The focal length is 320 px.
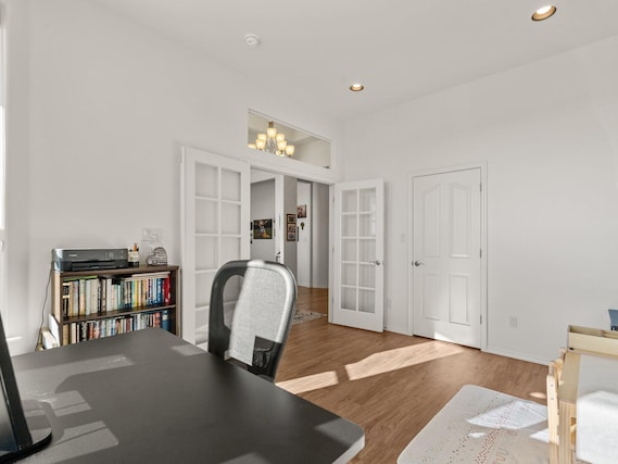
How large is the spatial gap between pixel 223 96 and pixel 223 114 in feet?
0.65

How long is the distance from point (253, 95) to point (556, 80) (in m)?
3.13

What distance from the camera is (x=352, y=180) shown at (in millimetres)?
4733

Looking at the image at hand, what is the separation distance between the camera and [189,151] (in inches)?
116

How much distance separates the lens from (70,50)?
2401 millimetres

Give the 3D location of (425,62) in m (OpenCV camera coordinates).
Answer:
(1.20, -1.74, 3.23)

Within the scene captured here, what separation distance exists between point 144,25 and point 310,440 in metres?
3.38

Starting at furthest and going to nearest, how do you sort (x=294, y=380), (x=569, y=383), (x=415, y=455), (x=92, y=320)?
1. (x=294, y=380)
2. (x=92, y=320)
3. (x=415, y=455)
4. (x=569, y=383)

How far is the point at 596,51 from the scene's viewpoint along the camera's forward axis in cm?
284

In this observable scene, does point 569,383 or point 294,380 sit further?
point 294,380

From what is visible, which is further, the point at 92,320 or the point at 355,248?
the point at 355,248

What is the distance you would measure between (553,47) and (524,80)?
37 centimetres

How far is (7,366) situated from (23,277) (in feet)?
6.92

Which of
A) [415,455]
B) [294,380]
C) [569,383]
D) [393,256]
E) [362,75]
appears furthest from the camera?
[393,256]

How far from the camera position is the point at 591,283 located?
283 cm

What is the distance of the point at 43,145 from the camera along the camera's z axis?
2275 mm

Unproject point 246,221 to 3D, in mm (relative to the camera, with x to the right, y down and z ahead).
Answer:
(-670, -117, 3471)

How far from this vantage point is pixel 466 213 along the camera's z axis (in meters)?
3.64

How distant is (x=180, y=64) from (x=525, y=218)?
3731 millimetres

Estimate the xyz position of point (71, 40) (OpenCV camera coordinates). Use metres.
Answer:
(-1.73, -1.39, 2.41)

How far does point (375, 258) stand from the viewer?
4.37 metres

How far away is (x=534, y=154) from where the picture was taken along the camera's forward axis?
3.17 m

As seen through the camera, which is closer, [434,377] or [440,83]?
[434,377]
